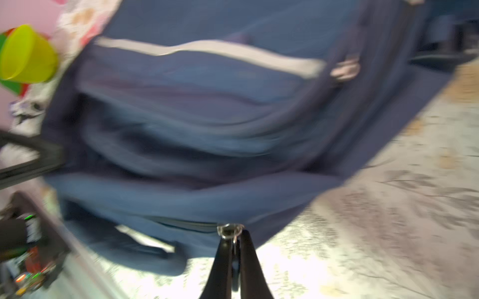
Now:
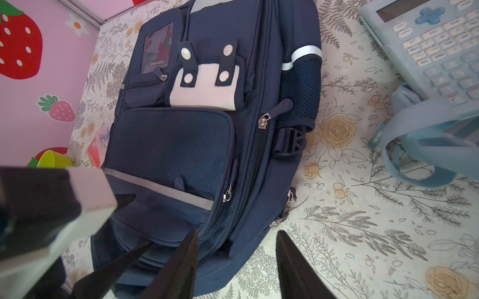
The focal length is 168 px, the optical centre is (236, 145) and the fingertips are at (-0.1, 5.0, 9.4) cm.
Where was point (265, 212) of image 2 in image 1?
[376, 142]
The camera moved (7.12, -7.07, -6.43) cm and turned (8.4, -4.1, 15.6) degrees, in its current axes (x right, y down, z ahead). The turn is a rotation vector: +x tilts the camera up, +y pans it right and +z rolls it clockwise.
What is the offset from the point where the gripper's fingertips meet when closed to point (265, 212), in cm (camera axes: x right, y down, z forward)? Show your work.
Match in image 1: (376, 142)
Lens distortion: small
Without the rotation = (376, 142) rotated by (-8.4, 4.1, -15.6) degrees = (393, 126)
Shift in x = 393 - 265 = 128 px
Pixels from centre = 393 - 236 = 157 px
Depth = (focal length · move right - pixels from centre · move ahead) / shift = (168 · 7.12 - 157 · (-6.43)) / 128 = (1196.16 - (-1009.51)) / 128 = 2205.67 / 128 = 17.2 cm
Right of the camera ≈ 2.9 cm
Down from the camera ≈ 6.5 cm
Offset = (right, down, depth) - fingertips = (2.9, 6.5, 17.2) - (-0.1, 5.0, 9.4) = (3.0, 1.5, 7.8) cm
Would closing now pinch that exact spot? no
